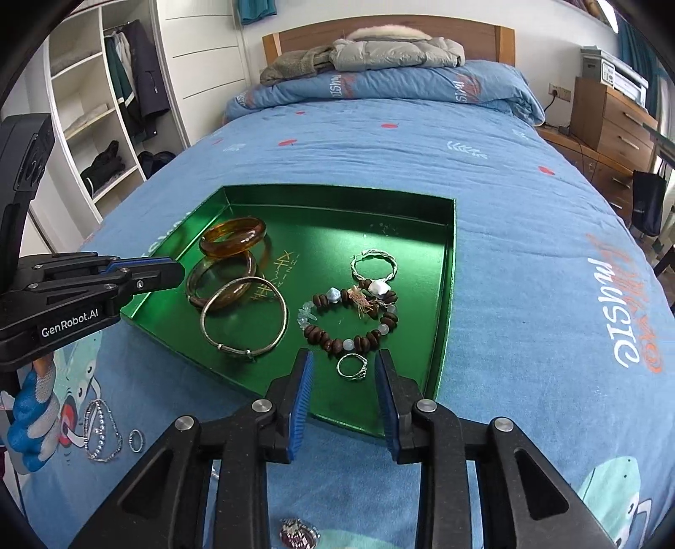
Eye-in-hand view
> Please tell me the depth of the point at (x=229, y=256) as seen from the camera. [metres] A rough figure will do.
0.25 metres
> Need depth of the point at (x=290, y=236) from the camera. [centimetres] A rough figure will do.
27 centimetres
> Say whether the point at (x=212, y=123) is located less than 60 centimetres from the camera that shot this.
Nope
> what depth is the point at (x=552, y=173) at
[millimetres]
367 millimetres
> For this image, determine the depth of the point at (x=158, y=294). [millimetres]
236 millimetres
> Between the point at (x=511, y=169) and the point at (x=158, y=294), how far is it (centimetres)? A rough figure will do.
57 centimetres
